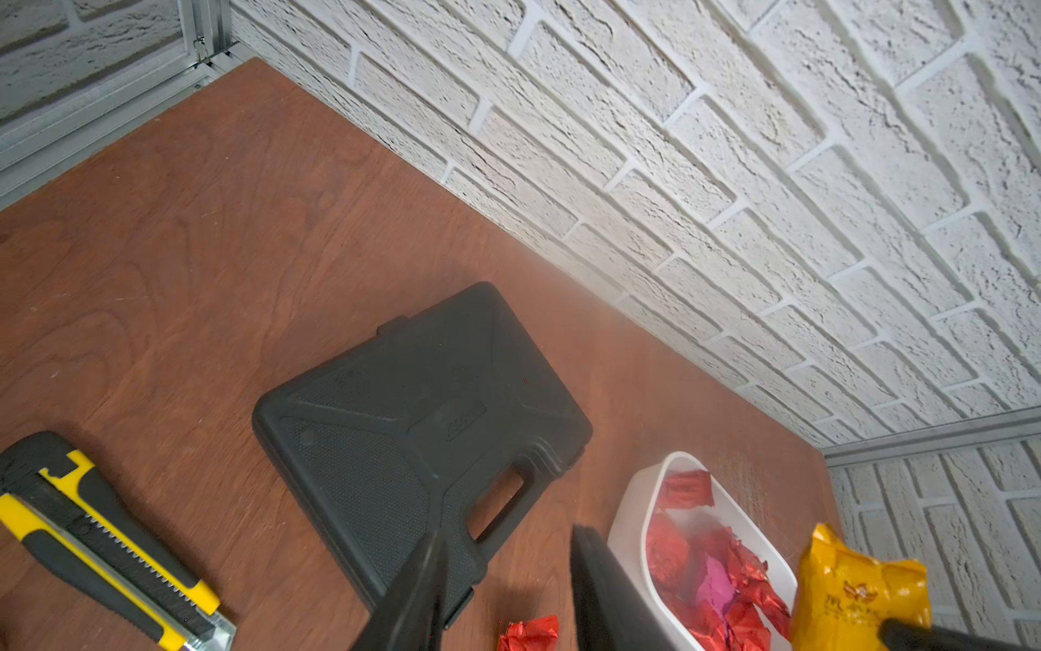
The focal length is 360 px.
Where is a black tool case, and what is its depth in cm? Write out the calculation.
Pixel: (392, 435)
Endpoints: (321, 533), (557, 377)
Span in pixels = √((557 - 321)² + (533 - 377)²) = 283 px
True span ≈ 22.7 cm
Distance from the camera = focal length × true span / span in pixels = 360 × 22.7 / 283 = 28.9 cm
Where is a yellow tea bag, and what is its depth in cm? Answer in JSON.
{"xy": [854, 591], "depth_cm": 27.2}
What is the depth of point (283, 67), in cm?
45.3
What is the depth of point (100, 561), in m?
0.21
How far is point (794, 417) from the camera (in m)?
0.71
